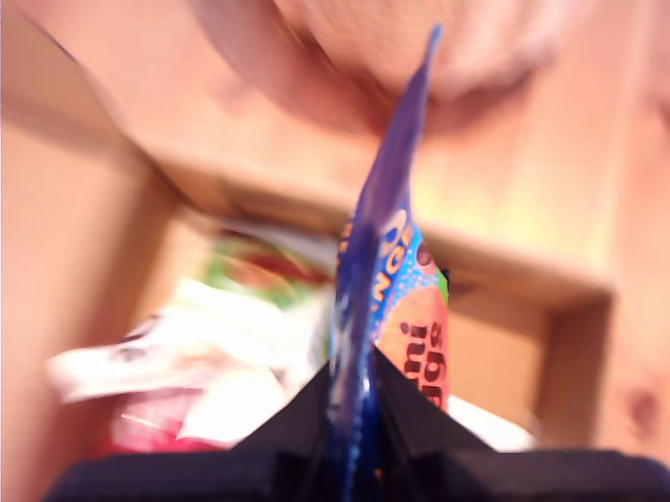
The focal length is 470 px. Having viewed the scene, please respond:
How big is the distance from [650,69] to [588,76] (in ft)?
0.119

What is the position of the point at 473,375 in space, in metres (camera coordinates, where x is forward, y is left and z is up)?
(0.240, -0.067, -0.060)

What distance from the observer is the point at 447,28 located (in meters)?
0.210

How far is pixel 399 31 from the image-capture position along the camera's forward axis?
21.9cm

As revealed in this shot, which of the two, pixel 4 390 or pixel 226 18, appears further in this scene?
pixel 226 18

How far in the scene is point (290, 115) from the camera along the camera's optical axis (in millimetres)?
284

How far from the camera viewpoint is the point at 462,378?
0.789 ft

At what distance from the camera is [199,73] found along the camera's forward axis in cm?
29.4

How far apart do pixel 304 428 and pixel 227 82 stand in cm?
25.5

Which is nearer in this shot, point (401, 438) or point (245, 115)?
point (401, 438)

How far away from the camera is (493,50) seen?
0.220 metres

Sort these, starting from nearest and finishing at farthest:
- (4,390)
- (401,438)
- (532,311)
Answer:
(401,438) < (4,390) < (532,311)

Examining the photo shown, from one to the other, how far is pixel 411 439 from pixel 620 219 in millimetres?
229

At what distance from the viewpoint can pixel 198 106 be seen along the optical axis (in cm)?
28.9

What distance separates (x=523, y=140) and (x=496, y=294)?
0.300 ft

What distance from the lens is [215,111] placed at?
0.287 metres

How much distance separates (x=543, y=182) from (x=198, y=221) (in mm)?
196

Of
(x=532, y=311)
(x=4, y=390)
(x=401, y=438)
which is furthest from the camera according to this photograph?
(x=532, y=311)

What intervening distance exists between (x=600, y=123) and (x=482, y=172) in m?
0.073

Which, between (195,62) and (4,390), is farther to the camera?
(195,62)

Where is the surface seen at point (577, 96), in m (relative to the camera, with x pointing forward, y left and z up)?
(0.275, -0.136, 0.093)

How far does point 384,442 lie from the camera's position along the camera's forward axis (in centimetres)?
9.5

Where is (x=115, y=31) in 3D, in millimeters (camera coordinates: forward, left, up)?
(305, 145, 144)
